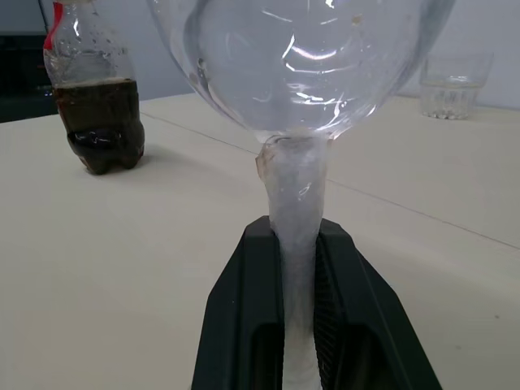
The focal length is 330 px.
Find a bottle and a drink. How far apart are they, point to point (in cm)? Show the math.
Bottle: pixel (89, 67), depth ≈ 29.4 cm
Drink: pixel (98, 111), depth ≈ 30.6 cm
Gap in the image plane ≈ 3.8 cm
Depth gap = 30.6 - 29.4 = 1.2 cm
Total distance = sqrt(gap in the image plane^2 + depth gap^2) = sqrt(3.8^2 + 1.2^2) = 4.0 cm
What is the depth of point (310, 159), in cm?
7.6
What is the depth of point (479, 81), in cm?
47.0
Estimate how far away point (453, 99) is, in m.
0.458
